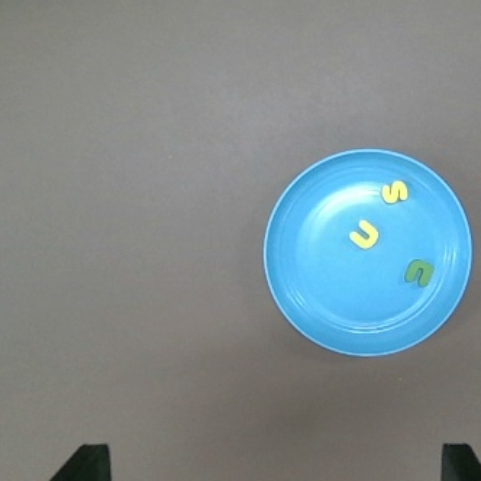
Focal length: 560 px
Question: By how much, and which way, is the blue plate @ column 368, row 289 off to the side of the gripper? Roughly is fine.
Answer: Right: 6 cm

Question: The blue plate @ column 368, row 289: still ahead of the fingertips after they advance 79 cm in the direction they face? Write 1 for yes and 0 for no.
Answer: 0

